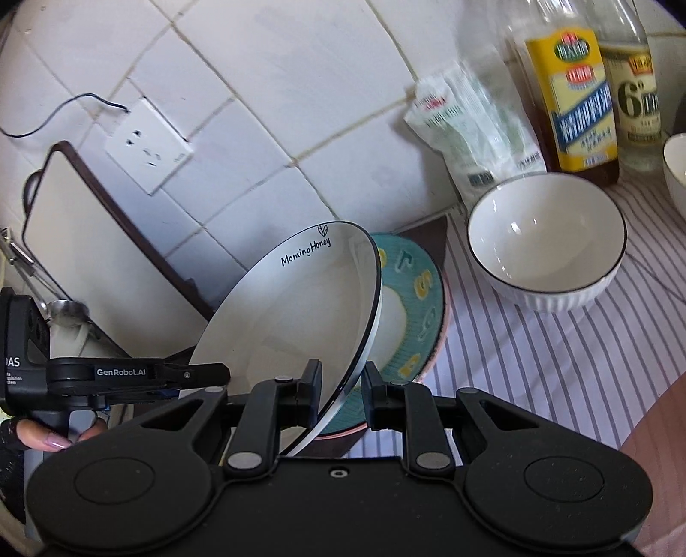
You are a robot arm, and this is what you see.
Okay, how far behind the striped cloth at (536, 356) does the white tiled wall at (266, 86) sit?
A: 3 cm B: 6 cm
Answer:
B
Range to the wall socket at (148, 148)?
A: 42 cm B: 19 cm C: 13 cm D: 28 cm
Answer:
D
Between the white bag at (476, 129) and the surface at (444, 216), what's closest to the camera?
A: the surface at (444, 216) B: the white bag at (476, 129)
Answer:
B
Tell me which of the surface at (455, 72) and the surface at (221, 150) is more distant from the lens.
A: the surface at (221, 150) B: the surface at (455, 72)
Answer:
A
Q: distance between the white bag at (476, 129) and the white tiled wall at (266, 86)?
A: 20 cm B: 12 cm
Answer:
A
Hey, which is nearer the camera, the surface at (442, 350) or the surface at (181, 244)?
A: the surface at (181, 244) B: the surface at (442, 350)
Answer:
B
